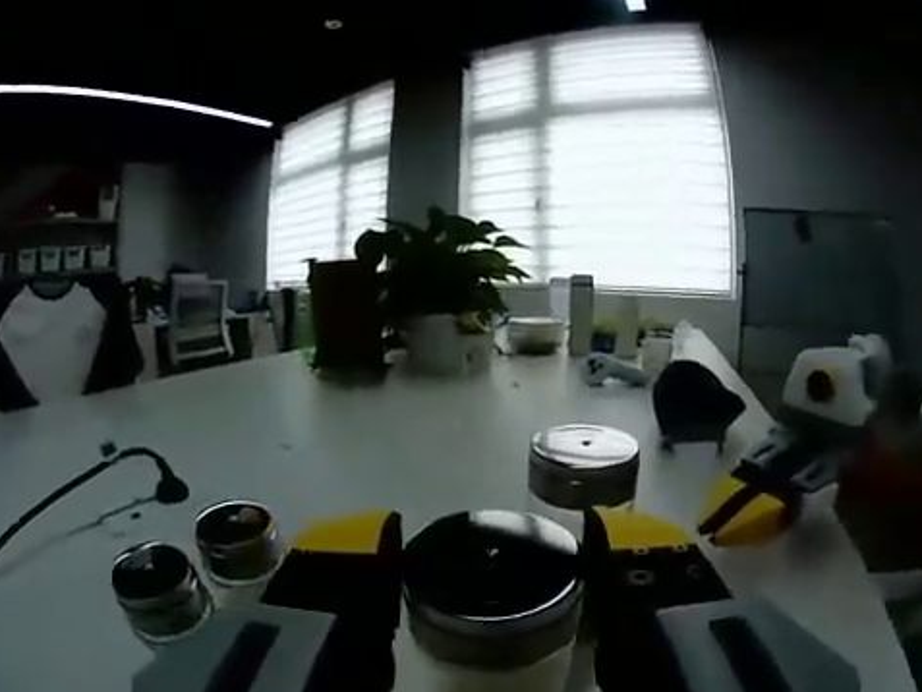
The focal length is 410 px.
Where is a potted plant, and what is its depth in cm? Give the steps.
Location: (441, 269)
Endpoints: (427, 222), (487, 362)
Apparent size = sqrt((487 - 427)**2 + (362 - 222)**2) = 152 px
Actual size ~ 34.9 cm
Distance = focal length * actual size / apparent size = 410 * 34.9 / 152 = 94.1 cm
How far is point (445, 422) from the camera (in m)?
0.58
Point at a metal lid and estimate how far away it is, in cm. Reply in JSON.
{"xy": [584, 464], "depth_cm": 17.0}
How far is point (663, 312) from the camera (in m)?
2.17
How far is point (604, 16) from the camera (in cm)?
201.9
